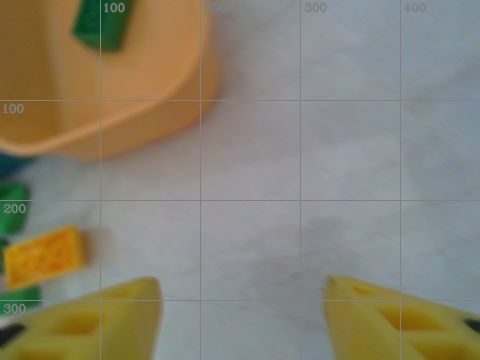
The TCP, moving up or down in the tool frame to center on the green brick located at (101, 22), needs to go 83 mm up.
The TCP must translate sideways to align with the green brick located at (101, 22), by 110 mm to the left.
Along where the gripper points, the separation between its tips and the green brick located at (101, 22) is 196 mm.
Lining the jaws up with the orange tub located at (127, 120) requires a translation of 63 mm to the left and 30 mm up.
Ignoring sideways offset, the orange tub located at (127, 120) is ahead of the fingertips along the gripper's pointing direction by 94 mm.
